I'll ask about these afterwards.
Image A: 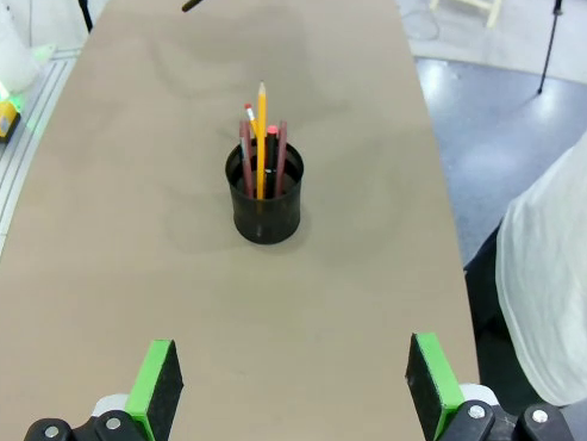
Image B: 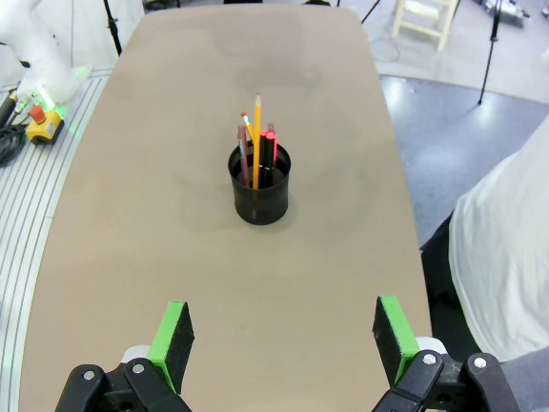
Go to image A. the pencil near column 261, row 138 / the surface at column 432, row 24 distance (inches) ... 93
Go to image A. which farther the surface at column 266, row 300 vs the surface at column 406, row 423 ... surface at column 266, row 300
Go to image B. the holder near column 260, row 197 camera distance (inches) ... 18
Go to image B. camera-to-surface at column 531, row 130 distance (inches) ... 78
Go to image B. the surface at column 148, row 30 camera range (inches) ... 31
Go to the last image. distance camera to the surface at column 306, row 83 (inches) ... 27
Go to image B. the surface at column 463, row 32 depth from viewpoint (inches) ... 100
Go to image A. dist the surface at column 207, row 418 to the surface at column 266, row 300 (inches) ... 6
